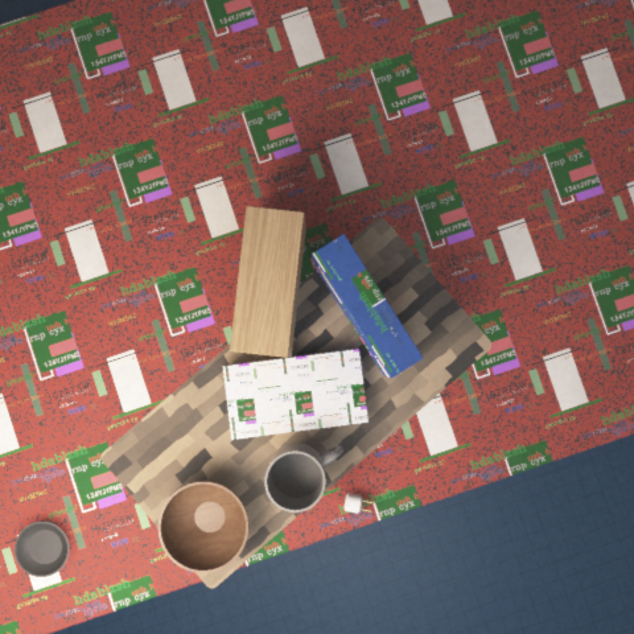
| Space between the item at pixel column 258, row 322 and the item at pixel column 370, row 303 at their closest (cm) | 1.7 centimeters |
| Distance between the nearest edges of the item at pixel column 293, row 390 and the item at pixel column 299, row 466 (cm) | 2.0 centimeters |
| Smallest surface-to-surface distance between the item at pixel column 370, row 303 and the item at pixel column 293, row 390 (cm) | 1.1 centimeters |
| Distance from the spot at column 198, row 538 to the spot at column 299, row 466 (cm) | 18.0 centimeters |
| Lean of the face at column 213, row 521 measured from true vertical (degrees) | 90° |
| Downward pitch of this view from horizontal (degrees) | 88° |
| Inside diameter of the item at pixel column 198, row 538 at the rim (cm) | 12.0 centimeters |
